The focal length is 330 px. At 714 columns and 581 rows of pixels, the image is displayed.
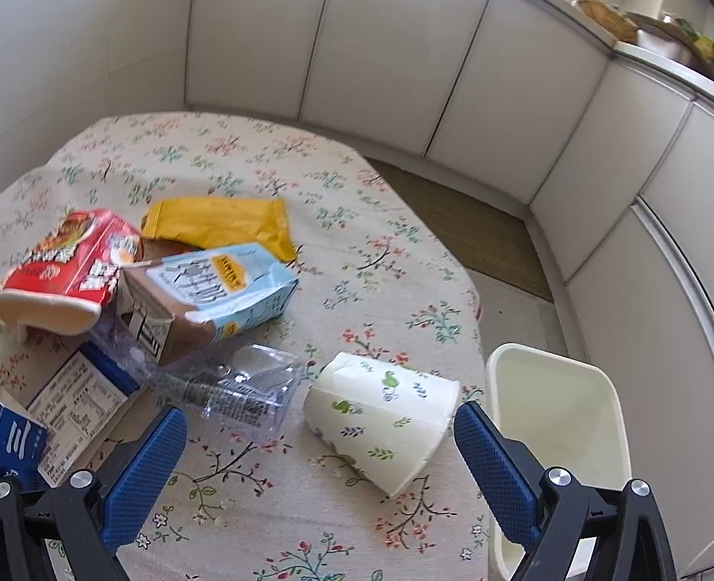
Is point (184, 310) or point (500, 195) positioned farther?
point (500, 195)

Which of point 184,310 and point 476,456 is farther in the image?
point 184,310

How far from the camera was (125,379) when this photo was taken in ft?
0.53

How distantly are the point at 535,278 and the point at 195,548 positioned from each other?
99.2cm

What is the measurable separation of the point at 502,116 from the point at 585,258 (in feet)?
1.52

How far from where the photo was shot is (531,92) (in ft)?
2.43

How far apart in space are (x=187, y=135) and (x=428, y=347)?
392 millimetres

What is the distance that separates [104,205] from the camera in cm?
26.3

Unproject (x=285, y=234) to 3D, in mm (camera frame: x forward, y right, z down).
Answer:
(291, -63, -51)

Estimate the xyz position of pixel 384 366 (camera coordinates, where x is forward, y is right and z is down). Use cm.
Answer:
(20.6, 1.7, 4.7)

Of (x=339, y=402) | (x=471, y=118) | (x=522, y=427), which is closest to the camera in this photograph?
(x=339, y=402)

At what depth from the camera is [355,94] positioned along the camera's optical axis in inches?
33.25

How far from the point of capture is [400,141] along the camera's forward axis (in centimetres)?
94.4

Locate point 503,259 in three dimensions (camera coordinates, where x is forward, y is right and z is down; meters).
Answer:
(0.887, 0.420, -0.093)

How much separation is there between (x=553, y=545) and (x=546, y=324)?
865mm

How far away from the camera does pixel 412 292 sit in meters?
0.30

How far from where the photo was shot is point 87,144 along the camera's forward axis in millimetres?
323

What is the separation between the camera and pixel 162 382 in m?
0.14

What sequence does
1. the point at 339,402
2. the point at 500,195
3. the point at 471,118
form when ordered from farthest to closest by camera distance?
1. the point at 500,195
2. the point at 471,118
3. the point at 339,402

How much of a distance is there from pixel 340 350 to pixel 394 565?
6.14 inches

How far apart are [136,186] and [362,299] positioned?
0.26 metres

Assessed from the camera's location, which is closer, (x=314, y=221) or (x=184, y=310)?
(x=184, y=310)

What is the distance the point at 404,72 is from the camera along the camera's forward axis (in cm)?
77.7
